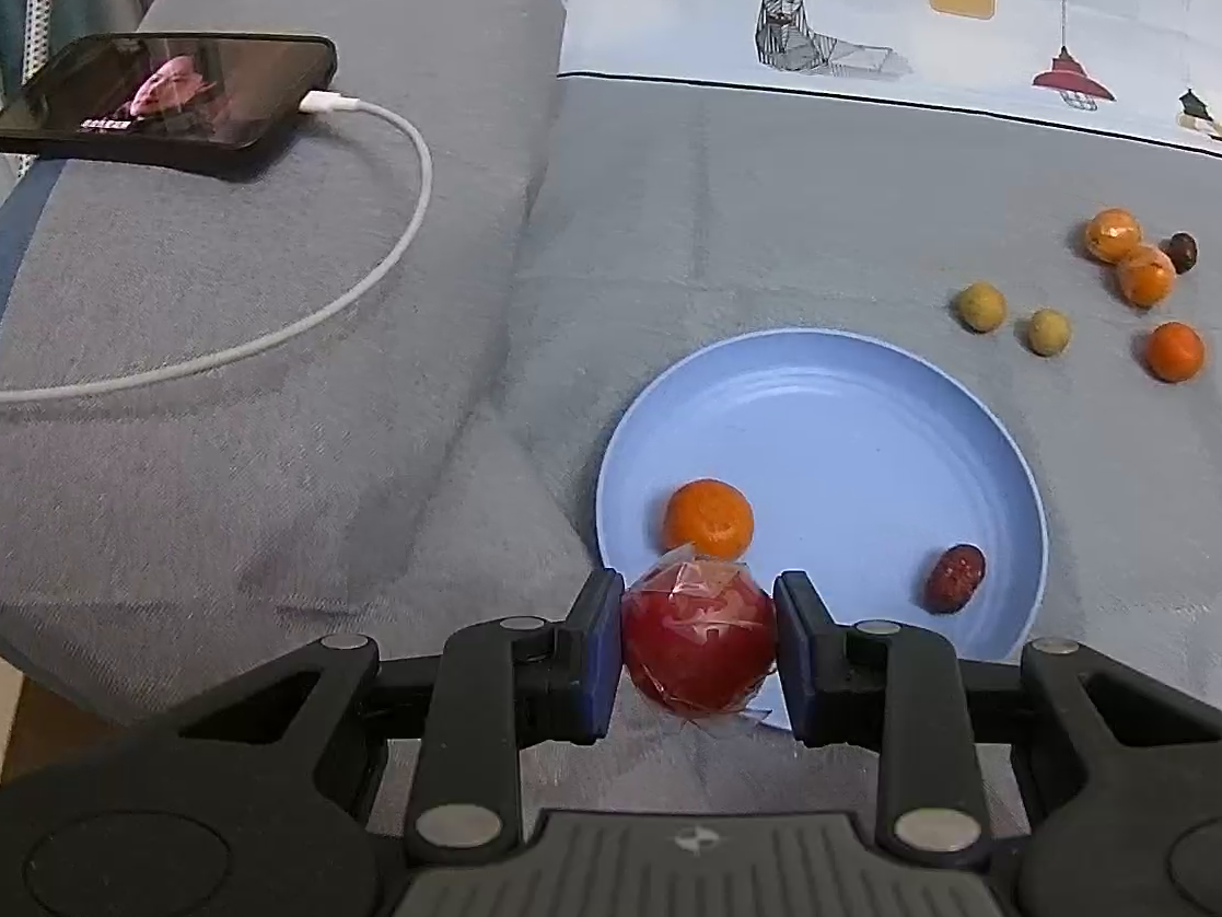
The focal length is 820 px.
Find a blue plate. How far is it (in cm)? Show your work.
Location: (838, 428)
Edge pixels: (614, 429), (1046, 527)
Apparent size = √((1046 − 614)² + (527 − 429)²) = 443 px
Real size ≈ 19.9 cm
Depth = focal length × real size / apparent size = 820 × 19.9 / 443 = 36.8 cm
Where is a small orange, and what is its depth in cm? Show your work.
Location: (709, 518)
Edge pixels: (664, 510), (754, 526)
Apparent size = √((754 − 664)² + (526 − 510)²) = 91 px
Real size ≈ 3.7 cm
Depth = focal length × real size / apparent size = 820 × 3.7 / 91 = 33.3 cm
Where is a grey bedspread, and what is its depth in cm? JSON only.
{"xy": [838, 209], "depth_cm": 49.6}
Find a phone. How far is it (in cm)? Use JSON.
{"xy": [171, 105], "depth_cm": 24.9}
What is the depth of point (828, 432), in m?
0.38
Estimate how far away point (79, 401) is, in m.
0.19
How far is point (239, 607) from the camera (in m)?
0.19
